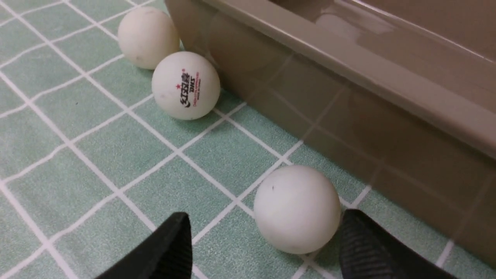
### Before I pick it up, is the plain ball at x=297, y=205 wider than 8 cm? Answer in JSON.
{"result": false}

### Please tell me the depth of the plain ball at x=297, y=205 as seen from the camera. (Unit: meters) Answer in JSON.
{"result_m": 0.149}

